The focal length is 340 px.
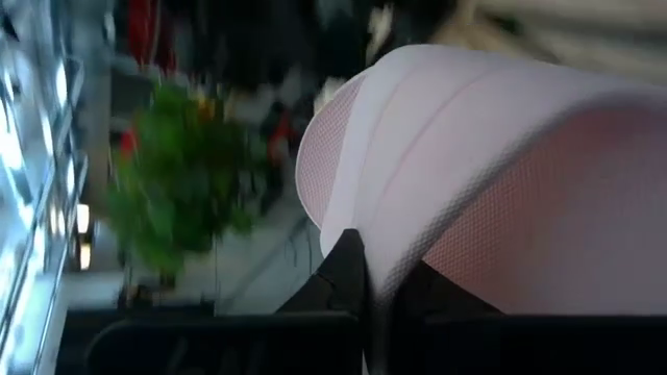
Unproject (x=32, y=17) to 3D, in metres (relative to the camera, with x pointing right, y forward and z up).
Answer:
(-3.379, 3.735, 1.943)

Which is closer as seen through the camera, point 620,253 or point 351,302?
point 351,302

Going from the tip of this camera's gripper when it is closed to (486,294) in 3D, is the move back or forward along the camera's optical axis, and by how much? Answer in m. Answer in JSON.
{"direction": "forward", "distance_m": 0.036}

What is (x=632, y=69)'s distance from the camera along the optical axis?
0.32m

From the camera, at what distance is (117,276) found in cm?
479.6

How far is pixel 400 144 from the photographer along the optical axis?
102mm

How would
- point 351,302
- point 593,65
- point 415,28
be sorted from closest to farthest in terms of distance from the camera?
point 351,302 → point 593,65 → point 415,28

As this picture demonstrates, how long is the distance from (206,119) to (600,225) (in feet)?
1.24

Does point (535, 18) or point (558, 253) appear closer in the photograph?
point (558, 253)

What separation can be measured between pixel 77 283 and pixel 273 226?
3102mm

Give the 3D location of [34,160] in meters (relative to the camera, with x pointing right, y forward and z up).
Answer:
(-3.725, 4.131, 0.376)

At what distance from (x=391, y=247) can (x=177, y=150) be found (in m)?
0.34

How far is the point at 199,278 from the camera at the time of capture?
215.53 inches

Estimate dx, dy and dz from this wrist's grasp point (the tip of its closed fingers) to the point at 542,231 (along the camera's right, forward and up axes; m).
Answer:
(0.077, 0.032, 0.002)

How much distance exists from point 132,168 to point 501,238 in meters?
0.36

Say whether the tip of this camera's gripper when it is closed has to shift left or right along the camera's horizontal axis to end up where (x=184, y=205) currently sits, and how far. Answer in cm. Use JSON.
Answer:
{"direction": "left", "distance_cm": 17.5}

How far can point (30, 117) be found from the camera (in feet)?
13.15

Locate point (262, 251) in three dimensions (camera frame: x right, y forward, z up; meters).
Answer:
(-0.846, 3.878, -0.693)

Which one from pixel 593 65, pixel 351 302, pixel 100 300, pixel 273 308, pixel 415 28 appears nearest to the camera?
pixel 351 302

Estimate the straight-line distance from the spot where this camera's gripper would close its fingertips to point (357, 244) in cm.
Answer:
1.7

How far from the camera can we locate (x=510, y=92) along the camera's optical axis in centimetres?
8.0

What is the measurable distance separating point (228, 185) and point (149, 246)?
0.11 meters

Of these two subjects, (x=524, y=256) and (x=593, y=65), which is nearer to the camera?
(x=524, y=256)

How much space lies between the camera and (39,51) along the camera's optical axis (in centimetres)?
386.8

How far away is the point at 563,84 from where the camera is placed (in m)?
0.08

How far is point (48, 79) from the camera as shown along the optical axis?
3.99 metres

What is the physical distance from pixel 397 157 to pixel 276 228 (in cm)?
359.1
